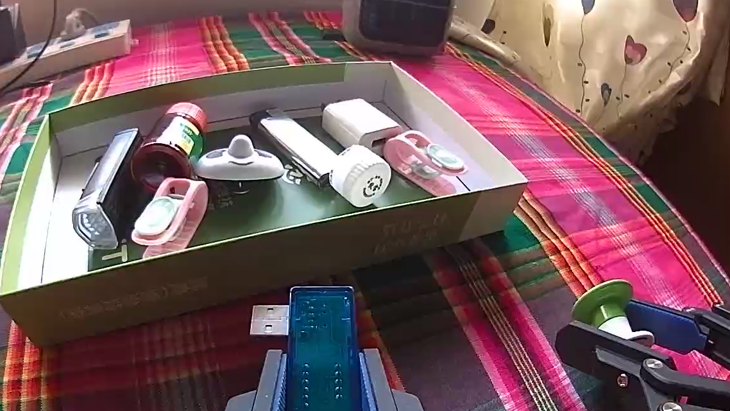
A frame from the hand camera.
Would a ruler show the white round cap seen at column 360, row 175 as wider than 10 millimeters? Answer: yes
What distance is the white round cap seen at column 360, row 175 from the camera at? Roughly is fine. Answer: 18 centimeters
